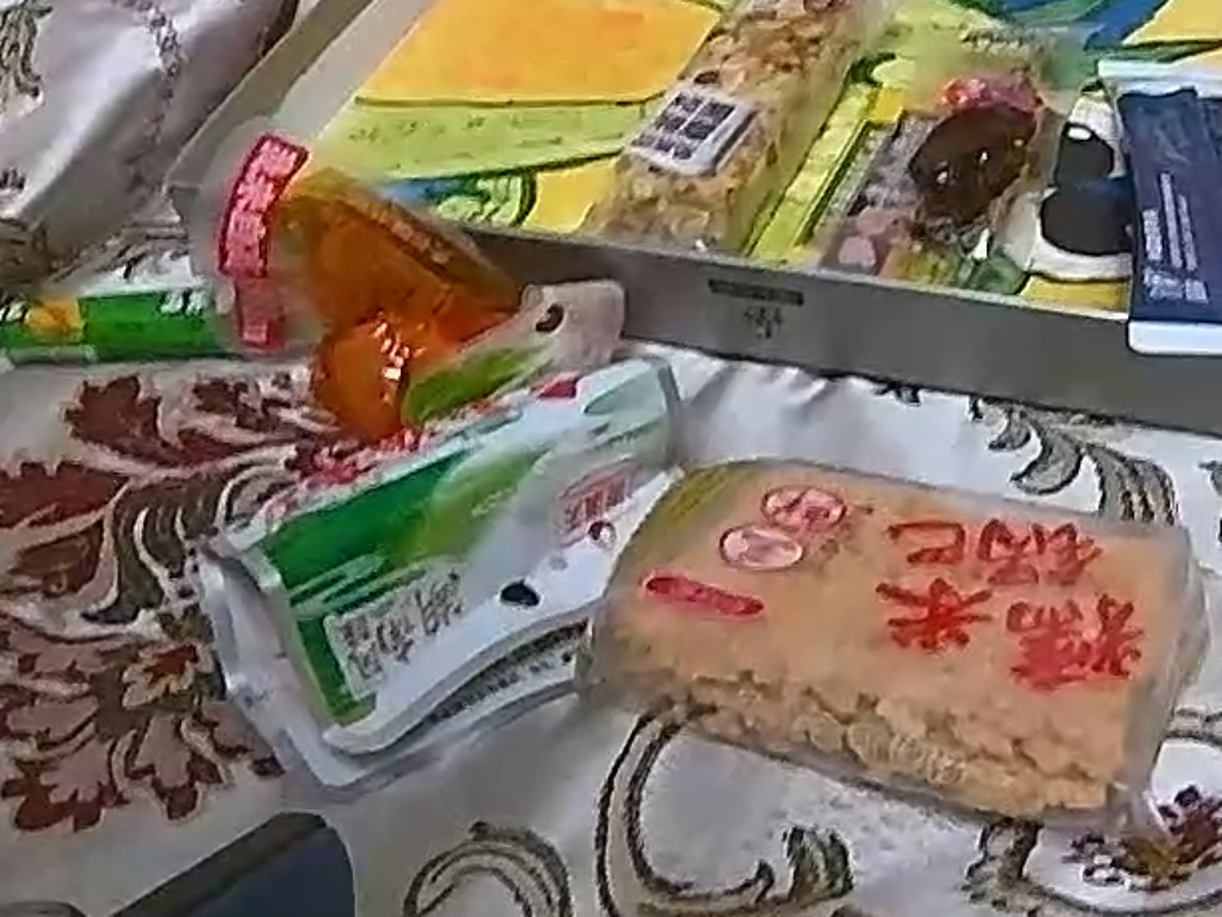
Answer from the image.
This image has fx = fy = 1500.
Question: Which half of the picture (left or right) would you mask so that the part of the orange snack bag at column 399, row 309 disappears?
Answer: left

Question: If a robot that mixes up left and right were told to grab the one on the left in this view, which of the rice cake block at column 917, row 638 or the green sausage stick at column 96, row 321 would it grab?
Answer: the rice cake block

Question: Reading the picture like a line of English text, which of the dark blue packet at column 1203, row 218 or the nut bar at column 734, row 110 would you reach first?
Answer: the nut bar

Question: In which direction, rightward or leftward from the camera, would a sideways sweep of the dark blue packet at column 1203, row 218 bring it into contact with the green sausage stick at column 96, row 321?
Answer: leftward

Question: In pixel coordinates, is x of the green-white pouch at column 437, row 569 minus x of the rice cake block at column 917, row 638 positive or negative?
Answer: negative

